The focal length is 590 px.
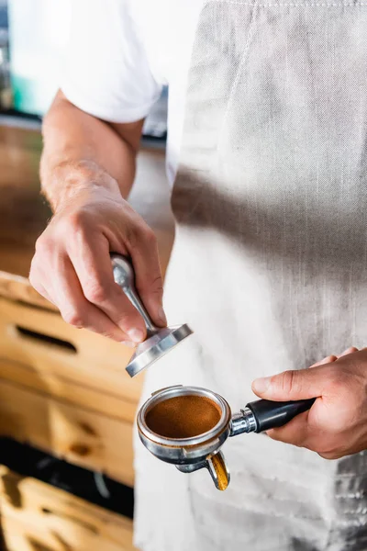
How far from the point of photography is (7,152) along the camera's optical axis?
2.07m

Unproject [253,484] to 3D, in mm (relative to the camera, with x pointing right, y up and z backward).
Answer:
(111, -332, -944)

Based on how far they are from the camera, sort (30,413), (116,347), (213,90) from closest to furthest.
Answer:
(213,90) < (116,347) < (30,413)

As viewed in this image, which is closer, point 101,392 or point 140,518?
point 140,518

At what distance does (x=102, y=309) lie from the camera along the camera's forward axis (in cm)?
64

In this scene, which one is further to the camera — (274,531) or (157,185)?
(157,185)

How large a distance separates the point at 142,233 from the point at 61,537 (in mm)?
1197

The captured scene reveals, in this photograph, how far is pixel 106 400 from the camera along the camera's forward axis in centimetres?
142

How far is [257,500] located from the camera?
3.13ft

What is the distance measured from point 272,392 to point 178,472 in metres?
0.40

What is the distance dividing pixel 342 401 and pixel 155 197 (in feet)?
3.67

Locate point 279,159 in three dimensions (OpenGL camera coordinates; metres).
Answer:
(0.12, 0.15, -0.76)

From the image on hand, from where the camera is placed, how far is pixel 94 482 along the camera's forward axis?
62.9 inches

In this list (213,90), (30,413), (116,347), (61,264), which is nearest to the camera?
(61,264)

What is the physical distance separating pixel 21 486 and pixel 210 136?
113cm

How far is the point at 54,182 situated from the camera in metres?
0.87

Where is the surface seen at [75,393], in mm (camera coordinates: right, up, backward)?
(-269, -294, -1481)

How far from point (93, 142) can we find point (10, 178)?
1.03 metres

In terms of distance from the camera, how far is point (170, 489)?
1.01 m

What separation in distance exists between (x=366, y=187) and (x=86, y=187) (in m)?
0.35

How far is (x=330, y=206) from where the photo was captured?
2.47 feet

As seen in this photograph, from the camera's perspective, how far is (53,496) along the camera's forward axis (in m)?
1.50

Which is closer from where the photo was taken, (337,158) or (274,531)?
(337,158)
